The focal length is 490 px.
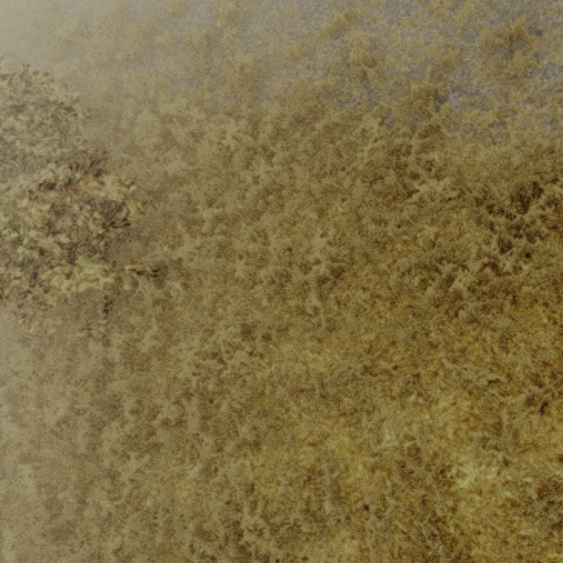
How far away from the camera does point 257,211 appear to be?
7.86 meters

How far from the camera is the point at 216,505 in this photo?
20.3 ft

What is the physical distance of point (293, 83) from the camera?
8.18m

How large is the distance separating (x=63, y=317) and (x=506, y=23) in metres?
8.37

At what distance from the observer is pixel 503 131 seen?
20.4 feet

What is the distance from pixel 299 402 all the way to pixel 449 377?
6.22ft

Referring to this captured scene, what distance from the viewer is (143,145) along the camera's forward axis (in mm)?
9105

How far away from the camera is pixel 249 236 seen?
758 cm

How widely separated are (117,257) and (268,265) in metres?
3.32

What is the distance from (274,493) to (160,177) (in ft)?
17.4

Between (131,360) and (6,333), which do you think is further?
(6,333)

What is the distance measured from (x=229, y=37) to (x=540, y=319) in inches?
266

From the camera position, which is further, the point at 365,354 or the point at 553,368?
the point at 365,354

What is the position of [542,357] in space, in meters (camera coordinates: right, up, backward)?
(2.84, -0.82, -5.79)

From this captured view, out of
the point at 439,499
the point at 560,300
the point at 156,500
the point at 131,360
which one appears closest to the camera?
the point at 439,499

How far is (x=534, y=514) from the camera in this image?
4908mm

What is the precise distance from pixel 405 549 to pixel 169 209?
5820 mm

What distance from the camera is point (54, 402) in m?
7.91

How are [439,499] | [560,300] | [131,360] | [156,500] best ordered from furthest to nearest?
[131,360], [156,500], [560,300], [439,499]

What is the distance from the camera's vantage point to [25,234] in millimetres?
6716

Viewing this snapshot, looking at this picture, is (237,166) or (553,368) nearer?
(553,368)

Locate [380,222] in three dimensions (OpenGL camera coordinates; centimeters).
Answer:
(133, 83, -689)

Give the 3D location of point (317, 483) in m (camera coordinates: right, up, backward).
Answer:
(0.41, -2.47, -6.26)
